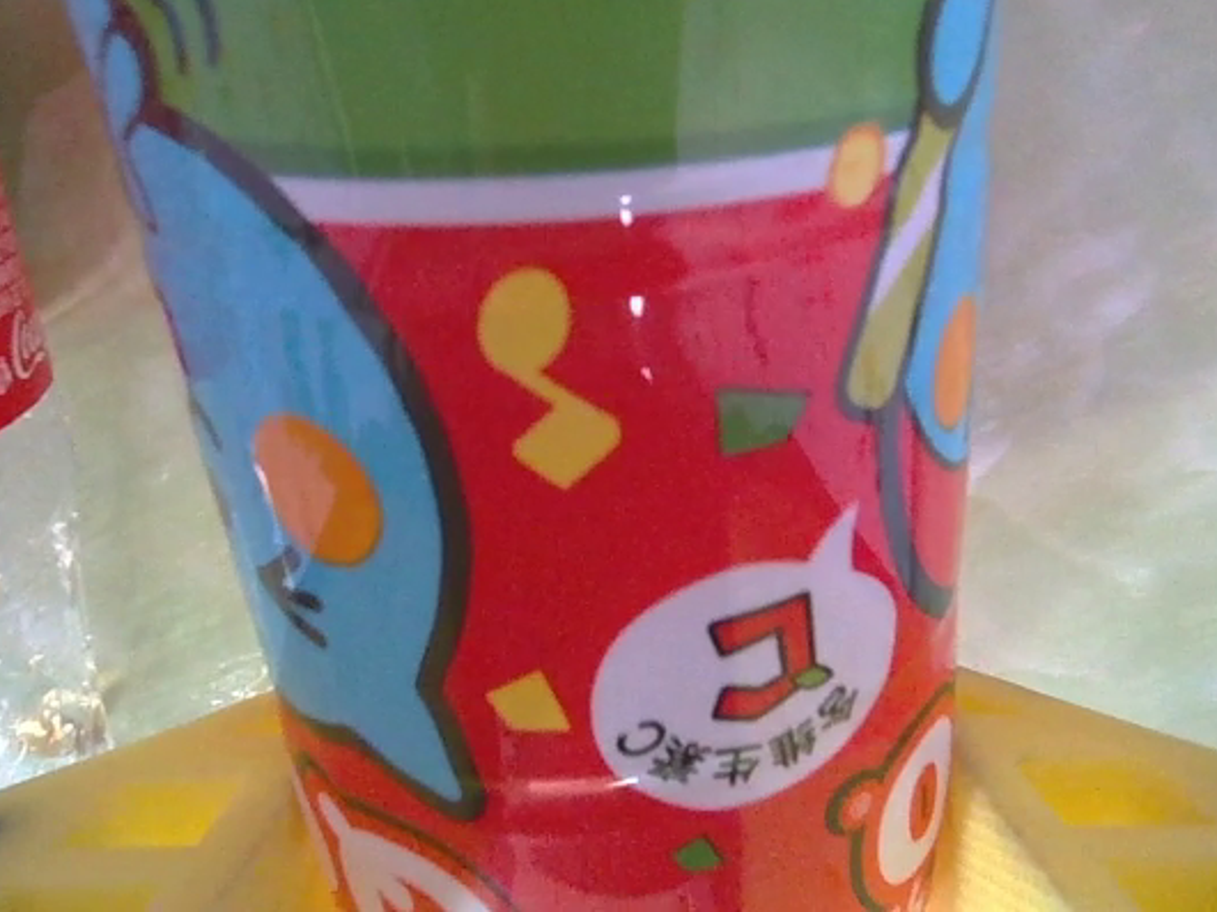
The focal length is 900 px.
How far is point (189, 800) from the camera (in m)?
0.069
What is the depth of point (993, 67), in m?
0.099
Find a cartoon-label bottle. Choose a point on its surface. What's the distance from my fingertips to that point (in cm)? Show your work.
Where the fingertips would meet: at (627, 712), depth: about 9.3 cm
Cartoon-label bottle: at (605, 384), depth: about 5.3 cm
Ahead = object depth - fingertip depth = 5.3 - 9.3 = -4.0 cm
Right of the fingertips: about -0.2 cm
Down from the fingertips: about -3.5 cm
Distance = sqrt(ahead^2 + right^2 + down^2) = sqrt((-4.0)^2 + (-0.2)^2 + (-3.5)^2) = 5.3 cm
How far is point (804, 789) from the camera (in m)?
0.061
